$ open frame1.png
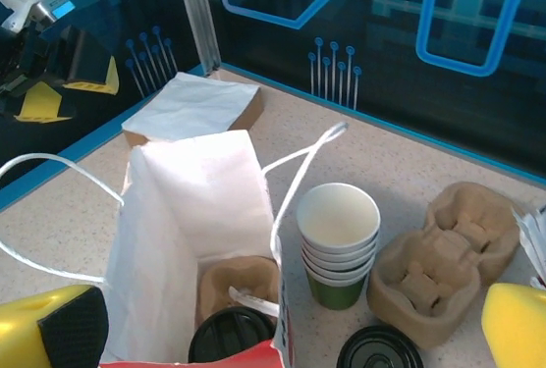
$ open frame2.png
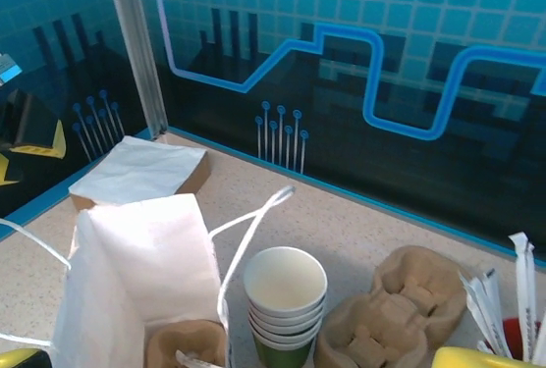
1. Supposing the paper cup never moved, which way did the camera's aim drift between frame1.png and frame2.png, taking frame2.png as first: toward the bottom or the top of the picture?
the bottom
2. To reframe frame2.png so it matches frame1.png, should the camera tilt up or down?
down
